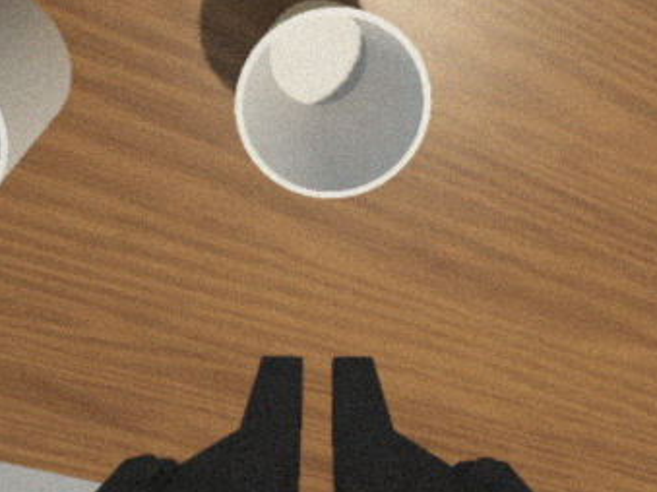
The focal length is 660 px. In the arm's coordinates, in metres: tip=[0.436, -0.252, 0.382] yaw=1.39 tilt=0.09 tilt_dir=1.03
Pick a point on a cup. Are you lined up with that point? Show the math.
Cup: pixel (332, 99)
Going straight down, the gripper lands at: (279, 27)
Gap right in the image ≈ 0.031 m
Gap up in the image ≈ -0.045 m
Image right, in the arm's axes = (cos(yaw), sin(yaw)) = (cos(1.39), sin(1.39)) = (0.180, 0.984)
Image up, in the arm's axes = (-sin(yaw), cos(yaw)) = (-0.984, 0.180)
Move = gap right × image right + gap up × image up = 0.031 × (0.180, 0.984) + (-0.045) × (-0.984, 0.180) = (0.050, 0.022) m
Target = tip + move = (0.436, -0.252) + (0.050, 0.022) = (0.486, -0.230) m
Distance to move = √(0.050² + 0.022²) = 0.055 m
Lined up (within 0.02 m)? 0.055 ≥ 0.02, so no
